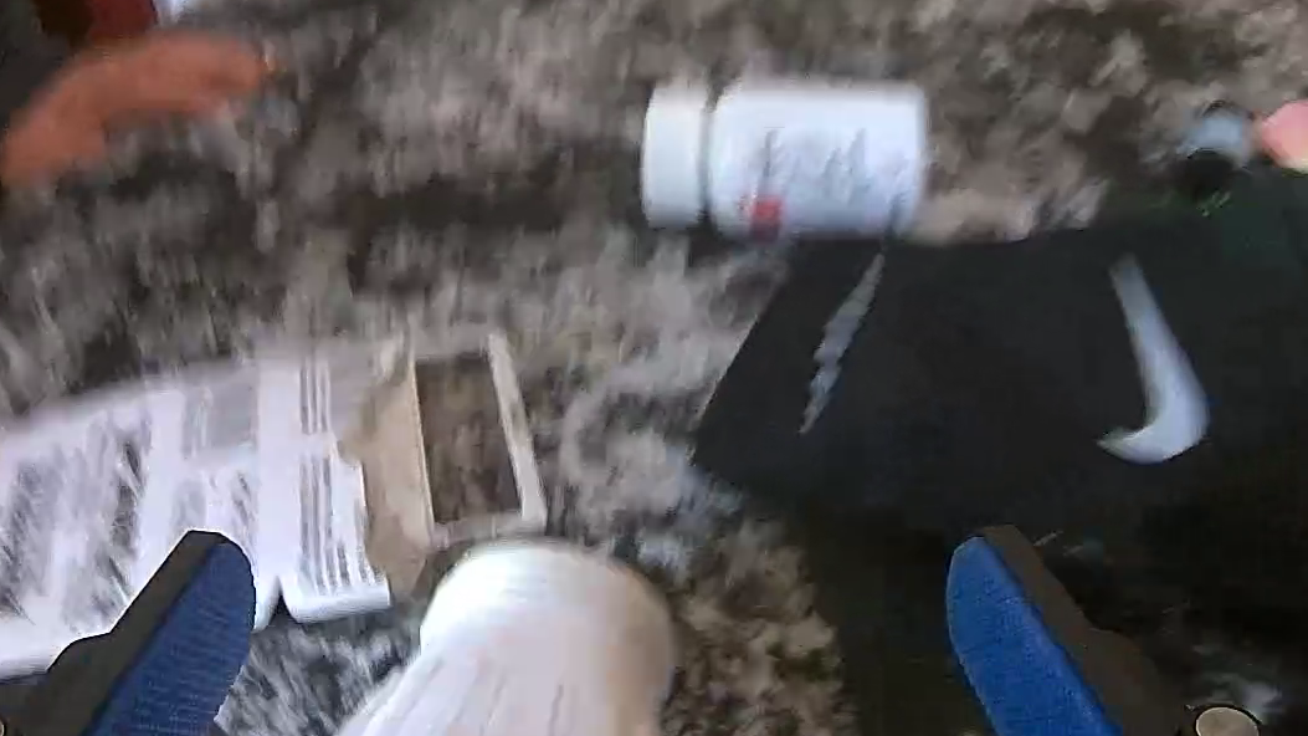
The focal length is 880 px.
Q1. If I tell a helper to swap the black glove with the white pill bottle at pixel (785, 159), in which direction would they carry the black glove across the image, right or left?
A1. left

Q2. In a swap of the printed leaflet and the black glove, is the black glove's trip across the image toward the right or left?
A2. left

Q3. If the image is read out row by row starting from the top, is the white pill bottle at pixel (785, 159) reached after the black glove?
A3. no

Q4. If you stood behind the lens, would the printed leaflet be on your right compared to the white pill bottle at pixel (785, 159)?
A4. no

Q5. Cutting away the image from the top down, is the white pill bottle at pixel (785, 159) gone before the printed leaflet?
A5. yes

